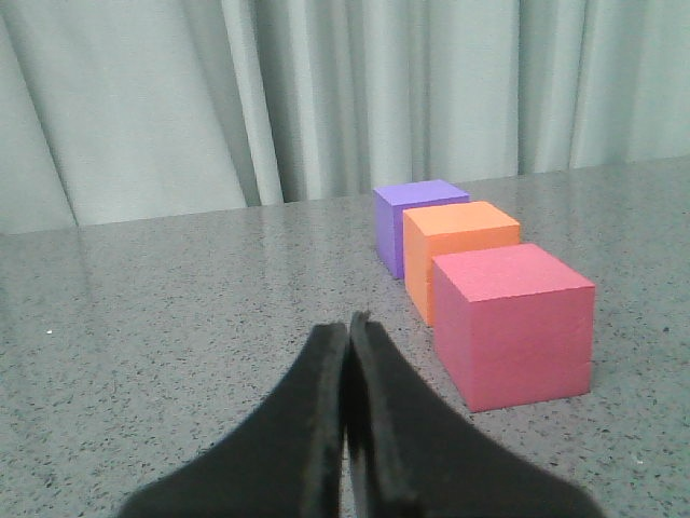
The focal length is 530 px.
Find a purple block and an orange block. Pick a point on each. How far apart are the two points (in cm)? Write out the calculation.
Purple block: at (391, 199), depth ≈ 40.3 cm
Orange block: at (456, 227), depth ≈ 32.1 cm
Gap in the image plane ≈ 3.9 cm
Depth gap = 40.3 - 32.1 = 8.2 cm
Straight-line distance = √(gap in the image plane² + depth gap²) = √(3.9² + 8.2²) = 9.1 cm
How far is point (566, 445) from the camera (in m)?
0.225
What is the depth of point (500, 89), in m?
0.643
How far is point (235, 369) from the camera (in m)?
0.302
